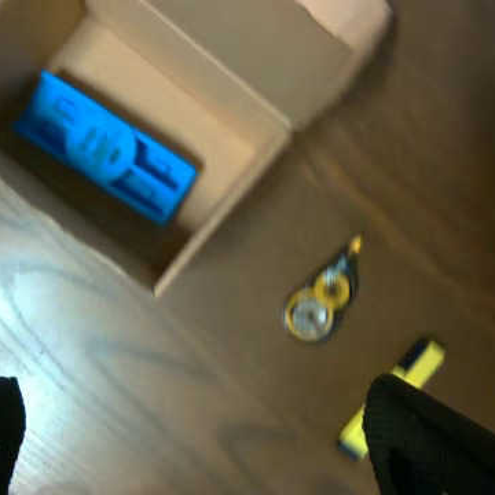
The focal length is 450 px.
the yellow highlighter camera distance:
36.8 centimeters
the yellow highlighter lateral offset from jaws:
right by 18.8 centimeters
